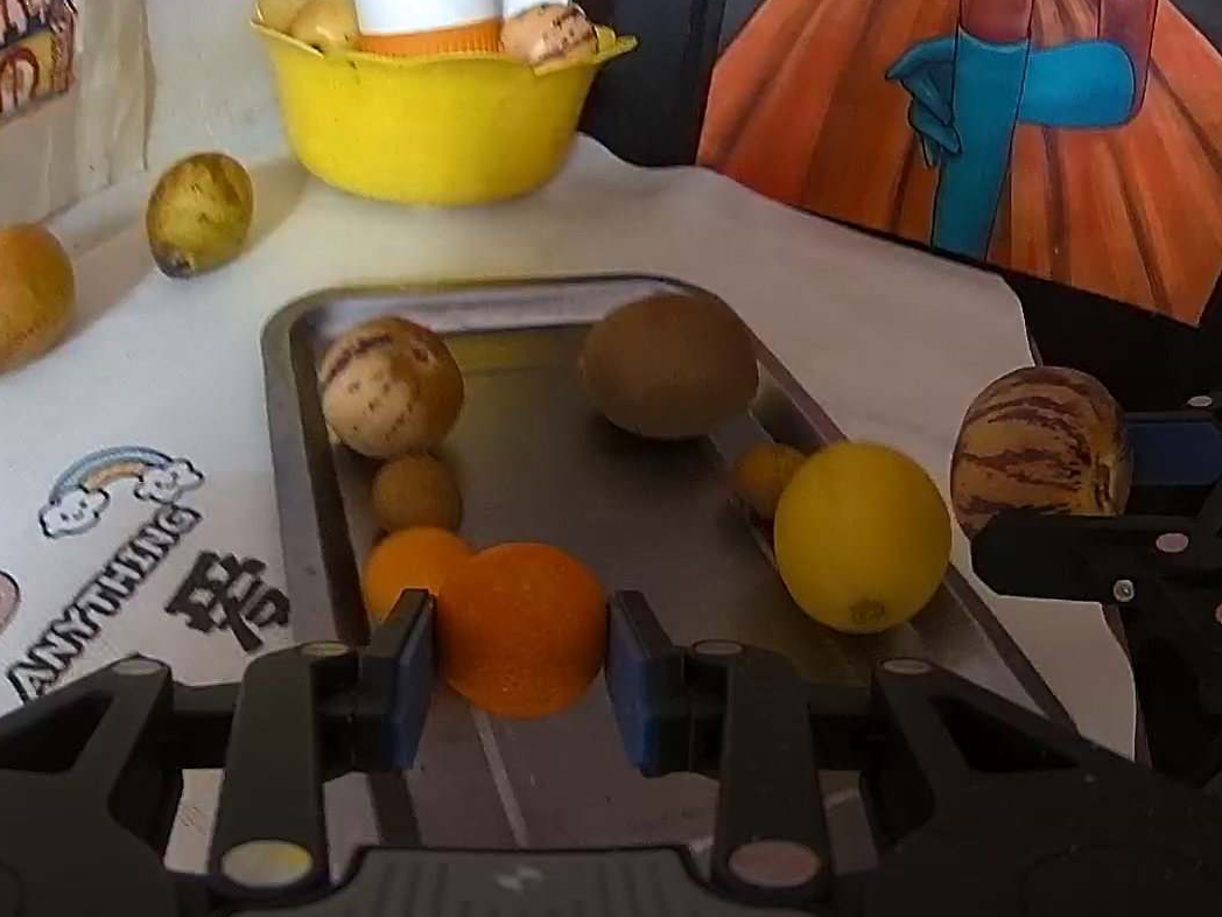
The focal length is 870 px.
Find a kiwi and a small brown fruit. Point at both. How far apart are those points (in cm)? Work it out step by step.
Kiwi: at (669, 364), depth ~ 30.3 cm
Small brown fruit: at (415, 494), depth ~ 25.5 cm
Offset across the image ~ 9.3 cm
Depth offset = 30.3 - 25.5 = 4.8 cm
Total distance = sqrt(offset across the image**2 + depth offset**2) = sqrt(9.3**2 + 4.8**2) = 10.5 cm
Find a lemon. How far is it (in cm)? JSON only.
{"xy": [862, 532], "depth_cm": 22.8}
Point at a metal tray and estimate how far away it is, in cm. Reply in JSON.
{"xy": [545, 494], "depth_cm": 29.4}
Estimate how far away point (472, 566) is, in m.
0.150
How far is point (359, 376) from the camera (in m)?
0.273
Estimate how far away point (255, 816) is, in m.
0.067
